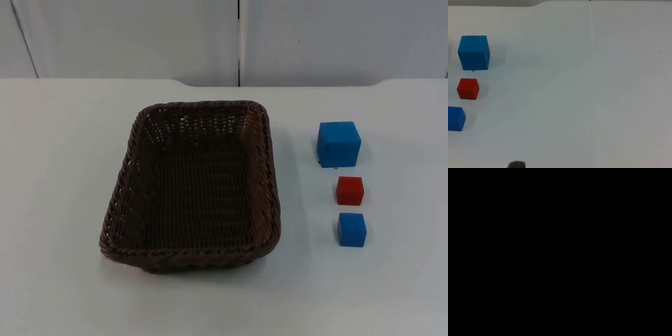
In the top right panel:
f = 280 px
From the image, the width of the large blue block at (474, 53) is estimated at 6.3 centimeters.
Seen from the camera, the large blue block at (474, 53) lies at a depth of 53.4 centimeters.
